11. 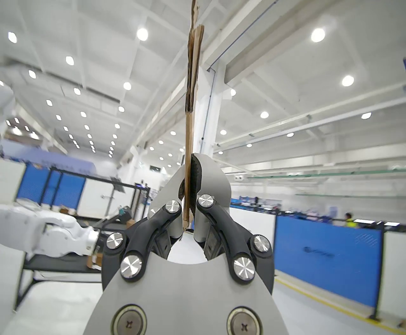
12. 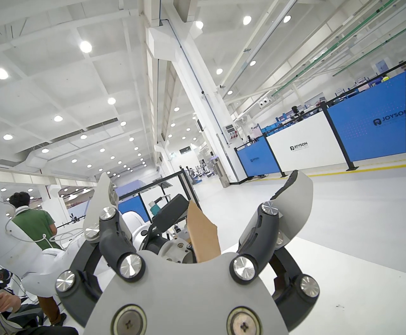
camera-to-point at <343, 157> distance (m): 2.29
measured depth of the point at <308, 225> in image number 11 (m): 2.34
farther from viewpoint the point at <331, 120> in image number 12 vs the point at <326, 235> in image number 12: point at <331, 120> in image number 12
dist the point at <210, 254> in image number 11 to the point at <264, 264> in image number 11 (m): 0.03
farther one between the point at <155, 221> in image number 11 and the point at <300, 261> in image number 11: point at <300, 261> in image number 11
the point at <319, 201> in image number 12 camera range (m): 1.85
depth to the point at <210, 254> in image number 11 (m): 0.09
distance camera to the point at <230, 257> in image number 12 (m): 0.06
